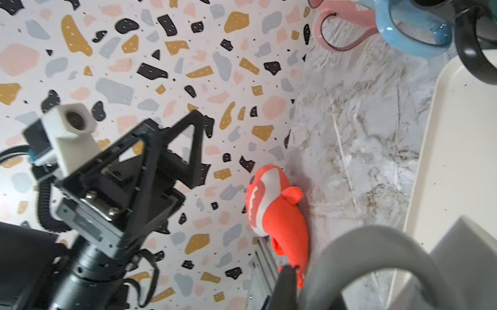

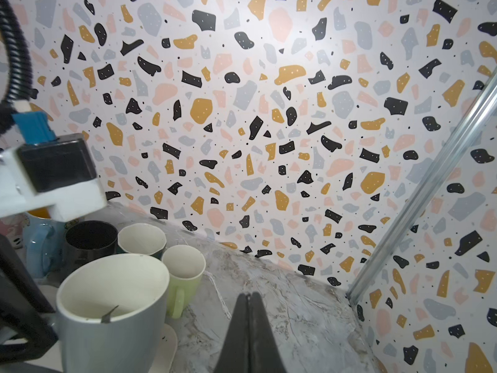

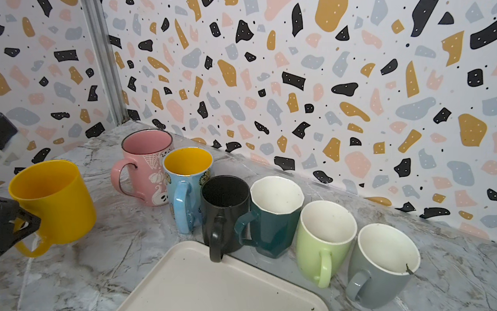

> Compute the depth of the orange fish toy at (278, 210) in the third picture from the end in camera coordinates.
56.1 centimeters
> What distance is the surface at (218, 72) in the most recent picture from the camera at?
64.8 centimeters
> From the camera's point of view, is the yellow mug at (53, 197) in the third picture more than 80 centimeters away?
Nope
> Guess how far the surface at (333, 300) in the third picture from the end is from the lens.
7.6 centimeters
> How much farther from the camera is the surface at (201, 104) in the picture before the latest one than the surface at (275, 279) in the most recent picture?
15.7 centimeters
